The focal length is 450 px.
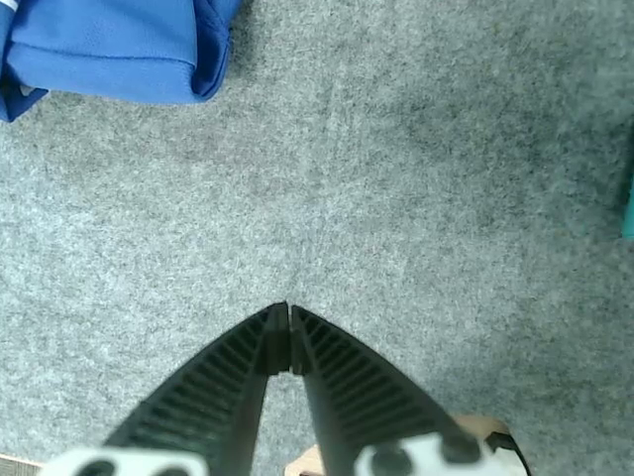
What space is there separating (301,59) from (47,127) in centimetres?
13.5

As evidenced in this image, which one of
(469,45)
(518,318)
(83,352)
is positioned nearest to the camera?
(469,45)

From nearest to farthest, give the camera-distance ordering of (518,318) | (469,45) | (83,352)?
(469,45) → (518,318) → (83,352)

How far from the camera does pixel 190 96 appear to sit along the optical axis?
17.5 cm

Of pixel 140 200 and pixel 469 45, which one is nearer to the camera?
pixel 469 45

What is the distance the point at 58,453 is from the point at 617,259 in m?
0.33

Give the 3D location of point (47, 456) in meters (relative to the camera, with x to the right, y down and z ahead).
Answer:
(-0.162, 0.132, 0.270)

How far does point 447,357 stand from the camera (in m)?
0.23

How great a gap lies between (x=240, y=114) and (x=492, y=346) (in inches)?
6.86

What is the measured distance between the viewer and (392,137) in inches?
8.48

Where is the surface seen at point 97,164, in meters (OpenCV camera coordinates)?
(-0.112, -0.038, 0.231)

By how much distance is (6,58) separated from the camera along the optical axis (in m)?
0.17

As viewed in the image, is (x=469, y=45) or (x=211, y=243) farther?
(x=211, y=243)

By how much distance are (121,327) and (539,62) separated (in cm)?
25.0

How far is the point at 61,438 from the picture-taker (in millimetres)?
267

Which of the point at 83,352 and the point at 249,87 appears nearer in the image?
the point at 249,87

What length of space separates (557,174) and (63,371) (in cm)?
28.4

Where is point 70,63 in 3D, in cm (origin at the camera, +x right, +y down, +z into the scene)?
(-9.4, -6.8, 17.3)

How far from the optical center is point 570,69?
20.3 centimetres

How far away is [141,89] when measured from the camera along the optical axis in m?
0.18

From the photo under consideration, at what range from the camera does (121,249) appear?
240mm

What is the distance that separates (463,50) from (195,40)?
11.8 centimetres

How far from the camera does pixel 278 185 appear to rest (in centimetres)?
22.5
